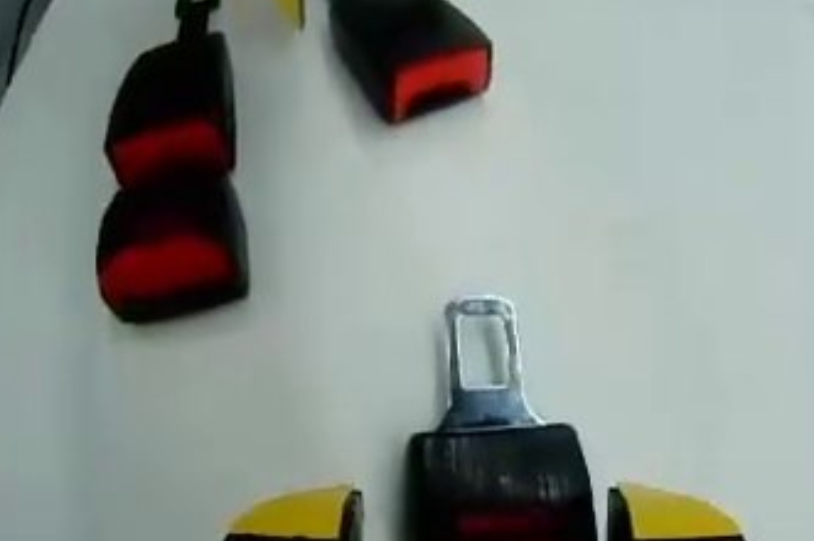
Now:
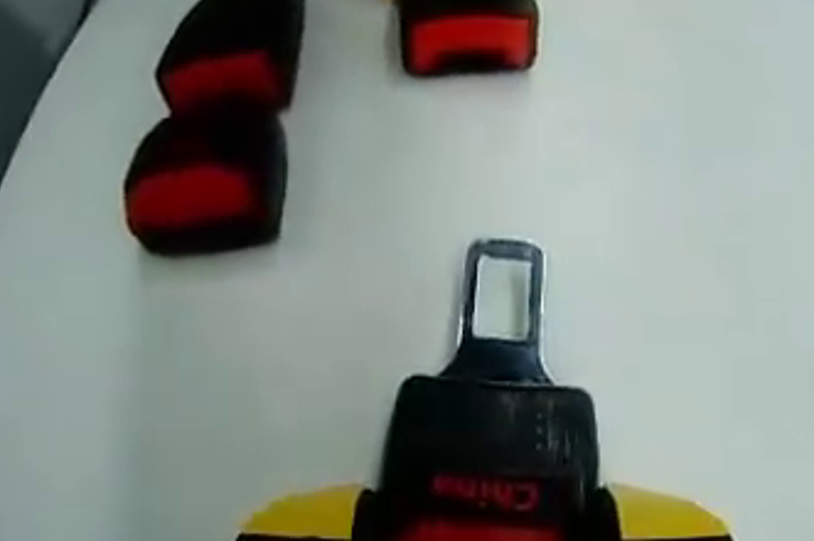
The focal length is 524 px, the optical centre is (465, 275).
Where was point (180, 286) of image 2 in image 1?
[160, 352]
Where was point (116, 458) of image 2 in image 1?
[133, 527]
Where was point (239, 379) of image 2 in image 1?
[239, 432]
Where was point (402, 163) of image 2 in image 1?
[351, 210]
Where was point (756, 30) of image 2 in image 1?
[651, 42]
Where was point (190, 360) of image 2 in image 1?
[187, 421]
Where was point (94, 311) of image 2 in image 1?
[78, 388]
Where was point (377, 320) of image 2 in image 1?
[356, 359]
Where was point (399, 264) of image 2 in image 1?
[366, 305]
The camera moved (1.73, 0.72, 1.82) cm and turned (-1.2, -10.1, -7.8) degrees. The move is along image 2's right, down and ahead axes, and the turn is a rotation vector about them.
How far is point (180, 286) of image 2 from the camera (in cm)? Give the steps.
Match in image 1: (160, 352)
Lens distortion: too large to triangulate
Depth ≈ 15.9 cm
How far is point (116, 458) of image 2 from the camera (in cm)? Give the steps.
Match in image 1: (133, 527)
Lens distortion: too large to triangulate
Depth ≈ 13.2 cm
